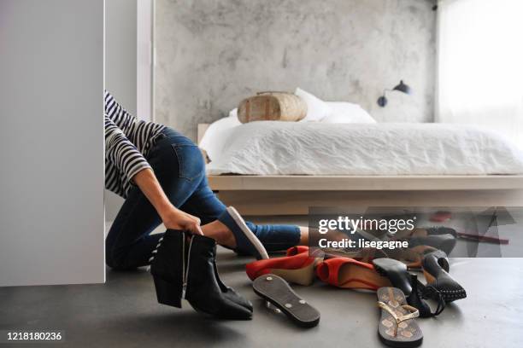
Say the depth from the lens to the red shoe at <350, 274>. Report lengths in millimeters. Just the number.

2174

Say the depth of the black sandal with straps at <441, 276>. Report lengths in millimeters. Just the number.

2088

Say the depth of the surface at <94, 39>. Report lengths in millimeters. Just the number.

2106

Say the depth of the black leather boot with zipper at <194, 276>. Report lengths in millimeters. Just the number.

1869

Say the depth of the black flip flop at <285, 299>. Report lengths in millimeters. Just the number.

1960

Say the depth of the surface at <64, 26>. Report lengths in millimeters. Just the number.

2086

